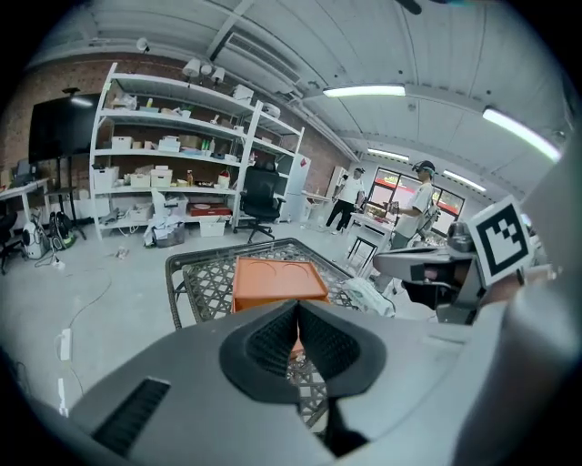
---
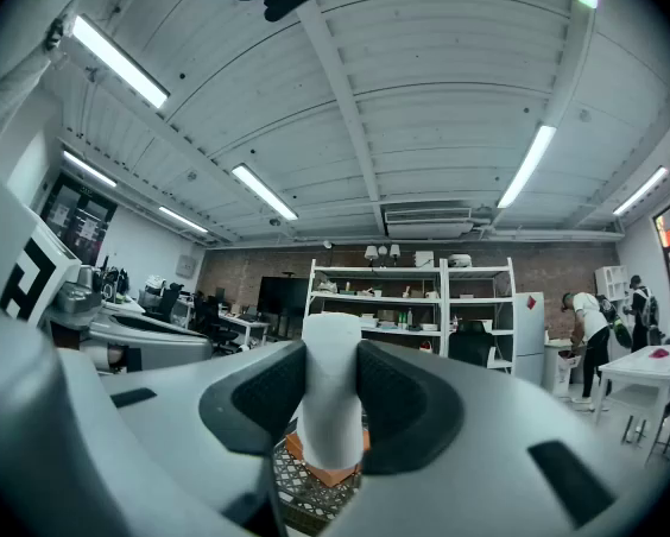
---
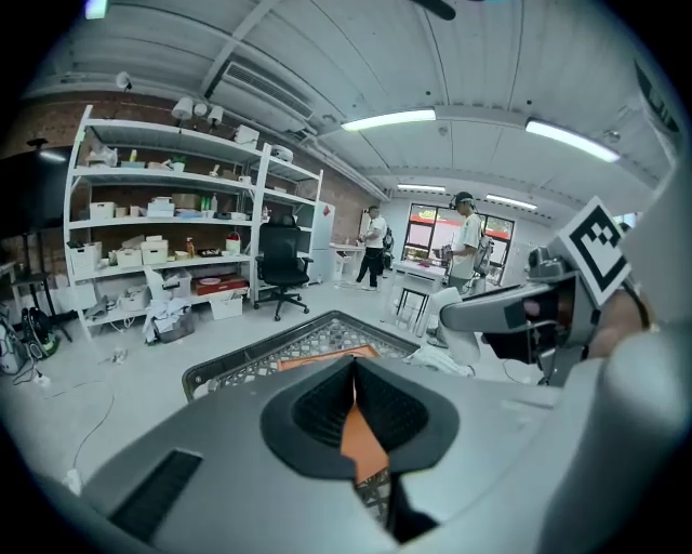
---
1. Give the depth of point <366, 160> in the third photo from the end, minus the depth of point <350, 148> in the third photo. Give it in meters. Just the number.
1.78
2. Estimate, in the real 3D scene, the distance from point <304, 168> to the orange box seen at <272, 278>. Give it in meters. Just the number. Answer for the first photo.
2.76
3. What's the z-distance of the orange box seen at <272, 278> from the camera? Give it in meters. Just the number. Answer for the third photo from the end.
0.35
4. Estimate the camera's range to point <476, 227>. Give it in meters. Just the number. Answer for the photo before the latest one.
2.26
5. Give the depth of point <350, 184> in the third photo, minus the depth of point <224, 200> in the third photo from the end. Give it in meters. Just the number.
1.50
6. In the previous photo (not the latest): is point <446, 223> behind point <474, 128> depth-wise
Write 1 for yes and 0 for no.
1
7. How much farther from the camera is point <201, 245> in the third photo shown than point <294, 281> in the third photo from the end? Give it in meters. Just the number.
1.28
